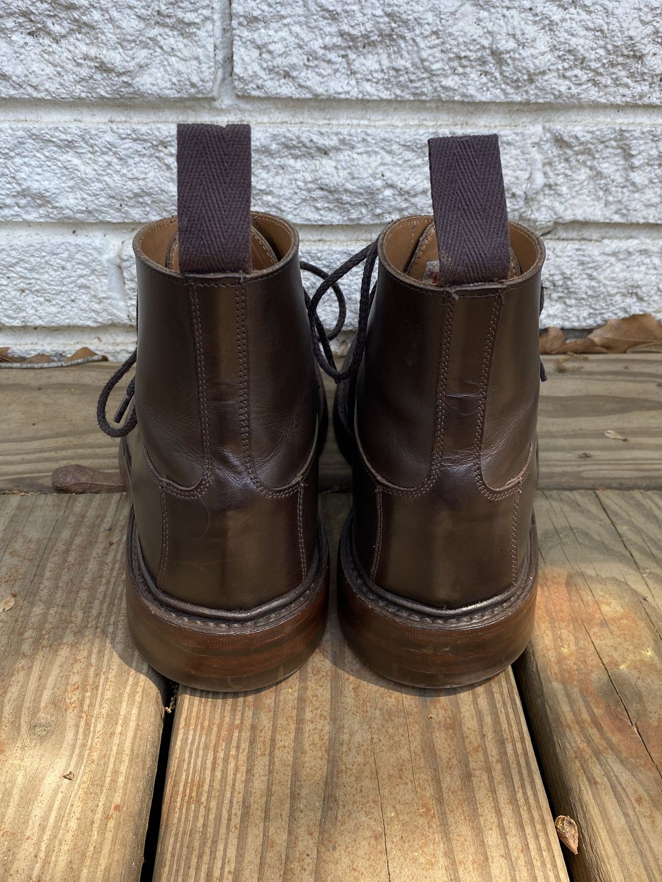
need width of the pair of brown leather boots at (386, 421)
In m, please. The pair of brown leather boots at (386, 421): about 0.174 m.
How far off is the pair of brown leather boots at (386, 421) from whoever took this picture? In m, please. Estimated at 0.410 m.
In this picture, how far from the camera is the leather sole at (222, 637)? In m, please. Estimated at 0.412 m.
